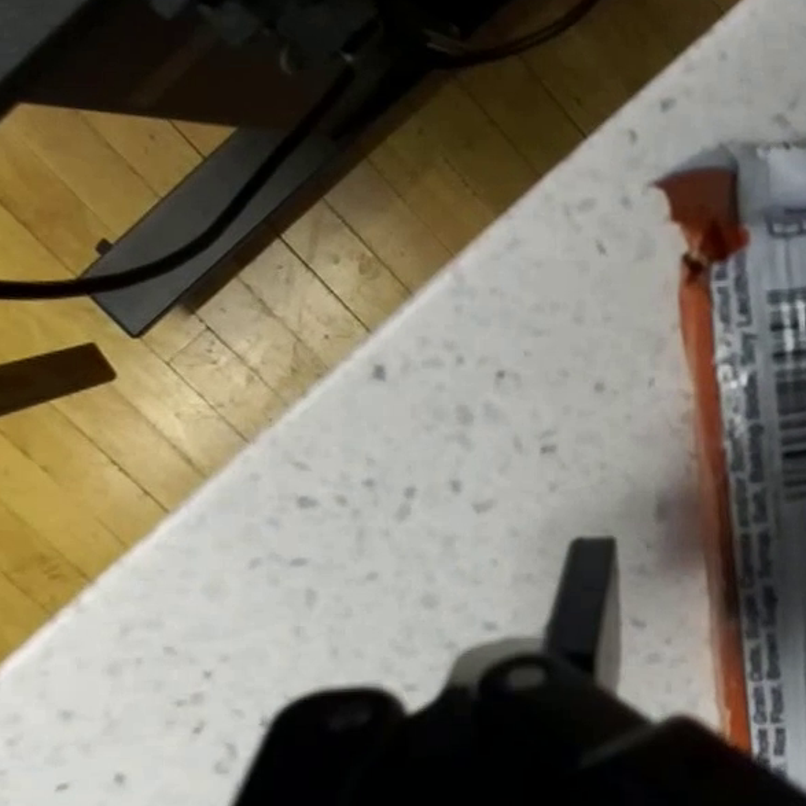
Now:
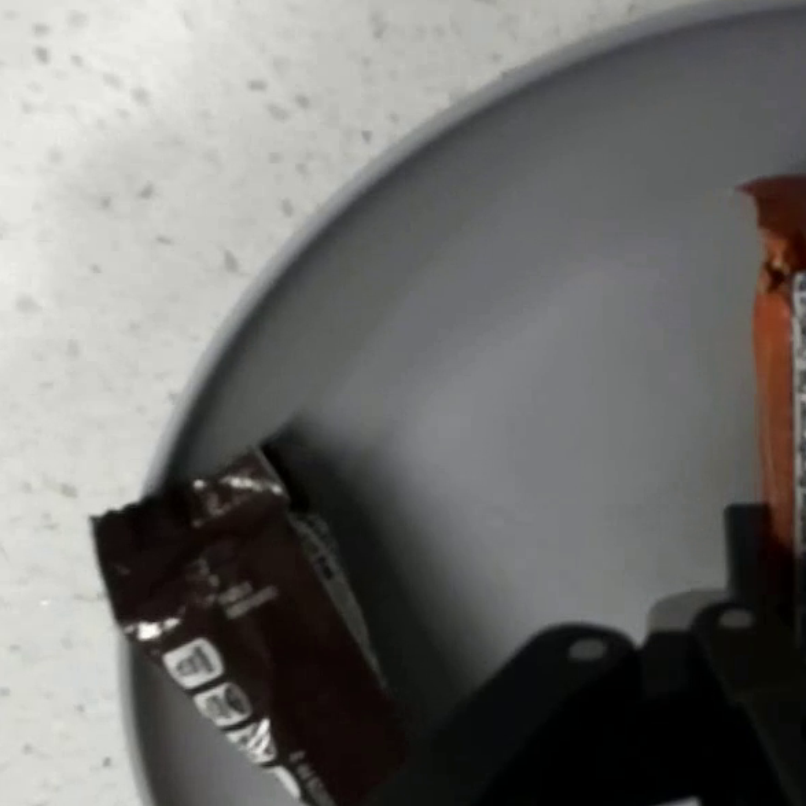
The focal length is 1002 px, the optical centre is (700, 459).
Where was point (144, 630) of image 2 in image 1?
out of view
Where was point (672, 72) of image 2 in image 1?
out of view
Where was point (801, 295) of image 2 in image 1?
moved
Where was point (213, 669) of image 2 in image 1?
out of view
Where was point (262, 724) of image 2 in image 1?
out of view
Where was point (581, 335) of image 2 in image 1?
out of view
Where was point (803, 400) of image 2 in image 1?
moved
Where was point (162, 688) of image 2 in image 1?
out of view
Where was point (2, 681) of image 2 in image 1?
out of view
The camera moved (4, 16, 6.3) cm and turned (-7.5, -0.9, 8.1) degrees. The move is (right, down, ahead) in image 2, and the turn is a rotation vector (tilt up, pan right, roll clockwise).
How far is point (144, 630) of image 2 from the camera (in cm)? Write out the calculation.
Match in image 1: out of view, so can't triangulate
Depth by eye ≈ 16.3 cm
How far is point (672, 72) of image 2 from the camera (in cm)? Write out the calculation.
Match in image 1: out of view, so can't triangulate
Depth by eye ≈ 15.7 cm
